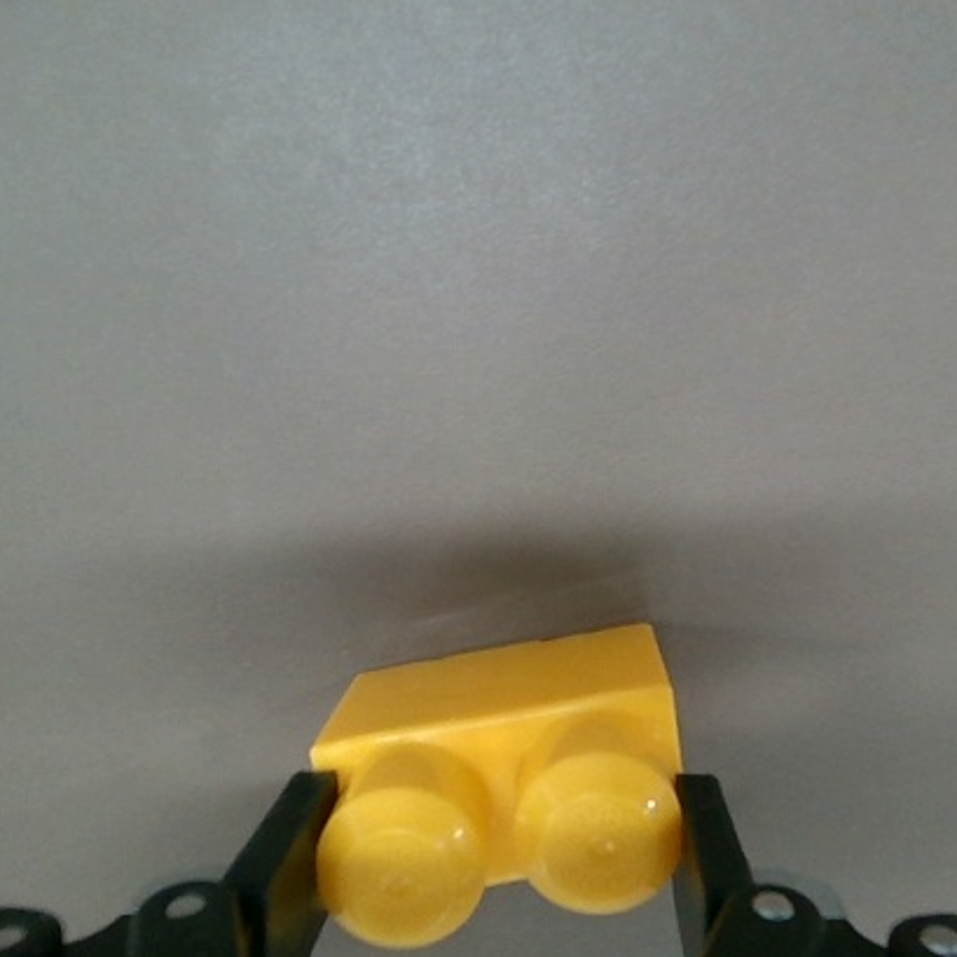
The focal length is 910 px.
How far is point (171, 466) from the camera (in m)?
0.179
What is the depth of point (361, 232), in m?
0.175
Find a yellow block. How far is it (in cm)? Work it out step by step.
Location: (504, 763)
Edge pixels: (330, 818), (678, 758)
Span in the image = √((678 − 330)² + (818 − 758)²) = 353 px
Physical span ≈ 5.7 cm
Depth = focal length × physical span / span in the image = 910 × 5.7 / 353 = 14.7 cm
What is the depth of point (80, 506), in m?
0.179
